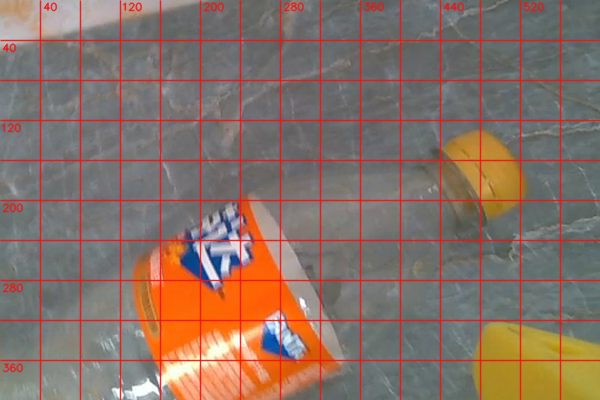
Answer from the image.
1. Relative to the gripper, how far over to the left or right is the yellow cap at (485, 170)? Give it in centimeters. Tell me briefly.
8.2cm right, more or less.
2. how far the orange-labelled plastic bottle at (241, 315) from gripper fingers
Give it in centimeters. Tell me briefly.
The gap is 5.5cm.
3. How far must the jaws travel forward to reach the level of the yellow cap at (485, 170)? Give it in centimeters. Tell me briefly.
Around 7.2cm to go.
